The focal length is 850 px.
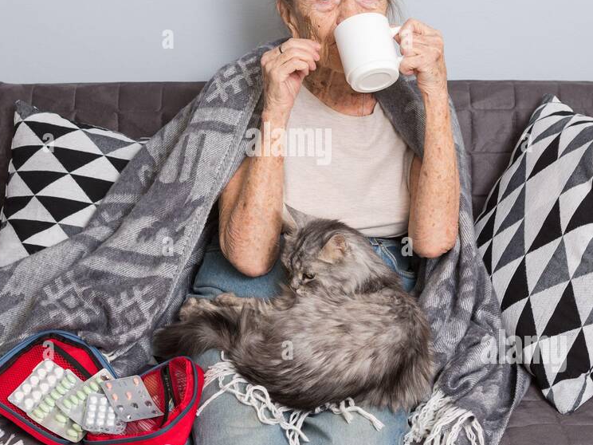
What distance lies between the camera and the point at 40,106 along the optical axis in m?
2.24

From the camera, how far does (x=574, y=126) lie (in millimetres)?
1955

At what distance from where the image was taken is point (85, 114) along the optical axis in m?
2.24

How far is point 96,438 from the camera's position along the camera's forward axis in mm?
1563

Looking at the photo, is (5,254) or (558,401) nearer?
(558,401)

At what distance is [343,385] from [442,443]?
8.4 inches

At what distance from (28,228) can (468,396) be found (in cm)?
108

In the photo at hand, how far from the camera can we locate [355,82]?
1.56 meters

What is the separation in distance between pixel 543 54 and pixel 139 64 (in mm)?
1116

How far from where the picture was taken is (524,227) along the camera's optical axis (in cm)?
187

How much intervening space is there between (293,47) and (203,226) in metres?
0.45

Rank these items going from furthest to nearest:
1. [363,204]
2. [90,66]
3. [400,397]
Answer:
[90,66], [363,204], [400,397]

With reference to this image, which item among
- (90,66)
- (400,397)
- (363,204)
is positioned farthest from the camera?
(90,66)

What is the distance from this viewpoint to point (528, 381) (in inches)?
67.0

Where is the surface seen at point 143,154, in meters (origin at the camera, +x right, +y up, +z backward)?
(-0.37, 0.16, -2.03)

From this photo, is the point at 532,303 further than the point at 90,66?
No

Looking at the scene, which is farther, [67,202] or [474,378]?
[67,202]

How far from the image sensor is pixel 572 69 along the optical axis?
7.64ft

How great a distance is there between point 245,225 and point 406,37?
51 cm

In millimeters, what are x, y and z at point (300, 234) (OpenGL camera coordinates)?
(7, -25, -1752)

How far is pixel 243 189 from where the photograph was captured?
5.95ft

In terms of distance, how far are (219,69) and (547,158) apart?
0.79 m

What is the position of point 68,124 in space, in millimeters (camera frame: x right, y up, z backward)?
(-583, 251, -2143)
